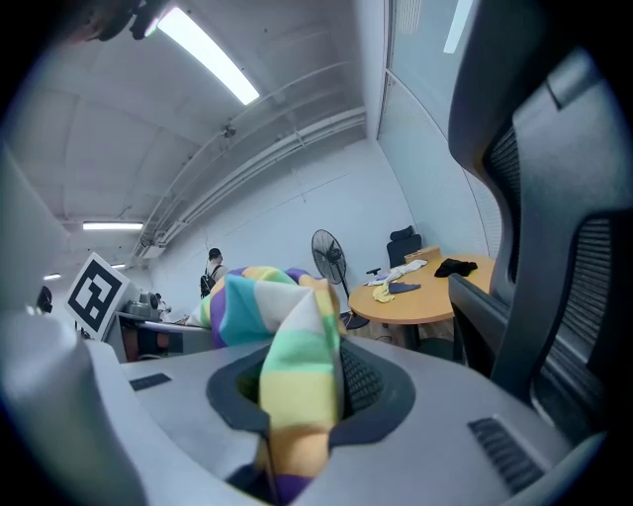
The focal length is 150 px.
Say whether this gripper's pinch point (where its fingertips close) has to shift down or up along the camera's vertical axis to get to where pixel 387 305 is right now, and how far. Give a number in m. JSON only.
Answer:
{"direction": "down", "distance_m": 0.184}

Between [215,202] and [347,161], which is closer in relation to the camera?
[347,161]

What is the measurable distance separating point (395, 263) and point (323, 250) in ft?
3.175

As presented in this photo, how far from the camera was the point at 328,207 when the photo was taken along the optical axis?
2171 mm

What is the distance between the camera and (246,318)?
9.6 centimetres

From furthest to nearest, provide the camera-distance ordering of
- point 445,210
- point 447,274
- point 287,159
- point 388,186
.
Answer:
1. point 287,159
2. point 388,186
3. point 445,210
4. point 447,274

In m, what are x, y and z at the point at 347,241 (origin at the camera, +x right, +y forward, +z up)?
(0.462, 2.152, 0.245)

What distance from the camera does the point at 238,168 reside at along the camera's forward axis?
1.893 meters

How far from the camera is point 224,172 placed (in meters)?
2.361

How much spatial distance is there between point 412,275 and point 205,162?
11.579 feet

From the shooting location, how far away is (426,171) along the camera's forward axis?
1.024m

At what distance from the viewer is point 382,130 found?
1398 mm

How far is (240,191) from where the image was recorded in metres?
2.543

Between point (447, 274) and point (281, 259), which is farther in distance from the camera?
point (281, 259)

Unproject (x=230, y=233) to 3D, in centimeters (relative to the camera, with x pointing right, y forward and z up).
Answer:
(-167.0, 267.9, 48.4)

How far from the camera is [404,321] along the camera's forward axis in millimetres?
517

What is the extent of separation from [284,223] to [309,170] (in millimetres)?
960

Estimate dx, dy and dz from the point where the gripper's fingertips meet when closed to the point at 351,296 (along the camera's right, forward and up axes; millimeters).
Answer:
(255, 907, -218)

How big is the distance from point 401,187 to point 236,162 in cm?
274.3

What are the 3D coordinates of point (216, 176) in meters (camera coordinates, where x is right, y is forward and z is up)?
(-1.973, 2.408, 1.621)

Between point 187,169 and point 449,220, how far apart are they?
391.8 centimetres

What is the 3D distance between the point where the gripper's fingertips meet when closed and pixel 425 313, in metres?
0.592

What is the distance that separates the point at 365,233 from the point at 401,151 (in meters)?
1.138

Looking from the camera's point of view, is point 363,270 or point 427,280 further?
point 363,270

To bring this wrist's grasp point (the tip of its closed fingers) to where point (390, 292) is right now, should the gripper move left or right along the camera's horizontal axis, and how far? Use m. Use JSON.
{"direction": "right", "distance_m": 0.437}

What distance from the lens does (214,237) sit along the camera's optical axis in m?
2.809

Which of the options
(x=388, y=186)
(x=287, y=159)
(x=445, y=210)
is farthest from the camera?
(x=287, y=159)
